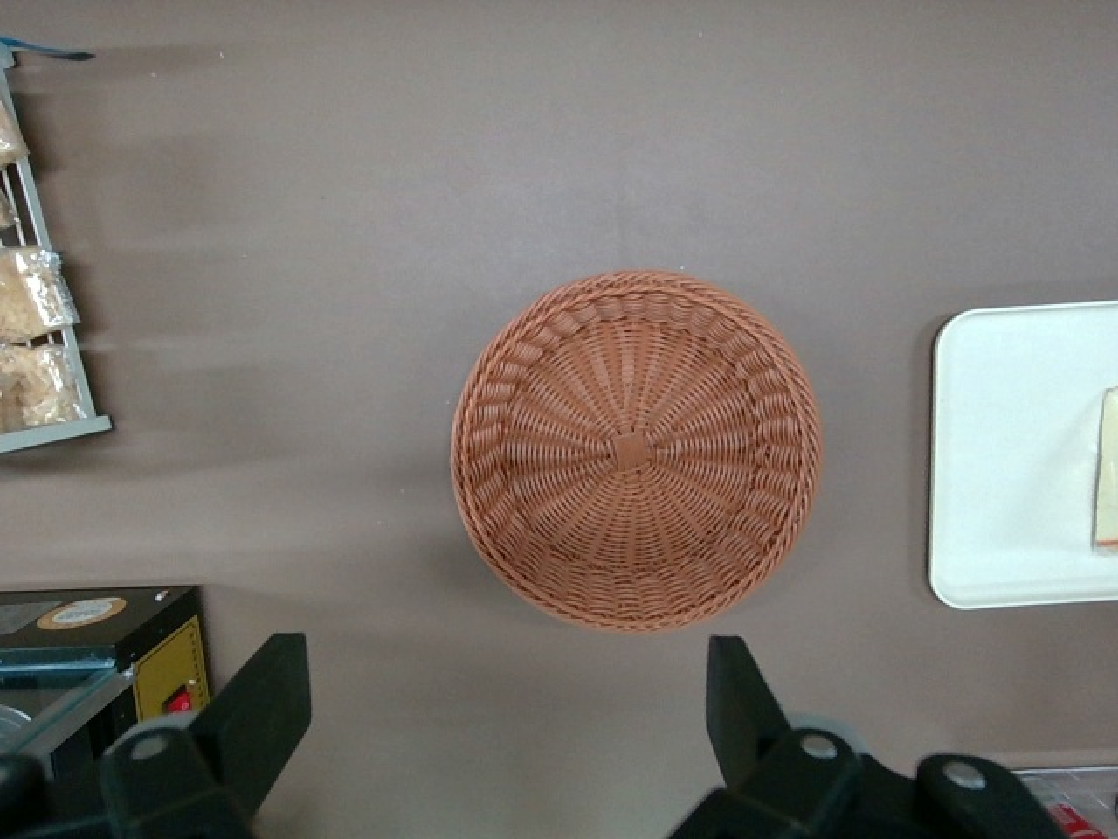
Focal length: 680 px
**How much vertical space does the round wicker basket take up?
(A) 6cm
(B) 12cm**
(A)

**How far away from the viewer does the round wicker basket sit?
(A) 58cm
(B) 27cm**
(A)

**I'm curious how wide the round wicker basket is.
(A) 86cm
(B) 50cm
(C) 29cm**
(C)

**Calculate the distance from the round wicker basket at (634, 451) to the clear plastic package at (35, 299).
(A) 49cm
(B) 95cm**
(A)

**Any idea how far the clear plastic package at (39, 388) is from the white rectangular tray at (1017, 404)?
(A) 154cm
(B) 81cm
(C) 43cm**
(B)

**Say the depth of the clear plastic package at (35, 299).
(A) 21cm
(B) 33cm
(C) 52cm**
(C)

